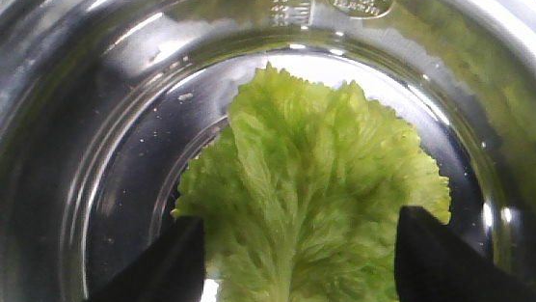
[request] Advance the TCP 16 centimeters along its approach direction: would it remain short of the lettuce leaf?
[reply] no
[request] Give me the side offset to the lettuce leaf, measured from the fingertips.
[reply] 0.2 centimeters right
